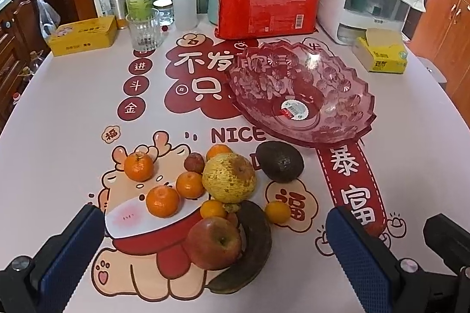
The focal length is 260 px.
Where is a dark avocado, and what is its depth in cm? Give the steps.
Position in the image: (281, 162)
Edges: (257, 161), (303, 161)
Span in pixels = 303 - 257 = 46 px
Actual span ≈ 6.7 cm
Depth = focal length · actual span / span in pixels = 260 · 6.7 / 46 = 37.9 cm
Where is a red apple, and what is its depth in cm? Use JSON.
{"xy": [212, 243], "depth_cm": 28.2}
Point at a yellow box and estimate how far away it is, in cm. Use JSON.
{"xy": [90, 34], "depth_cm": 60.1}
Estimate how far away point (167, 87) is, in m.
0.529
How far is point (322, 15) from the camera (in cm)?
67.5
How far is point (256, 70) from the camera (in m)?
0.507
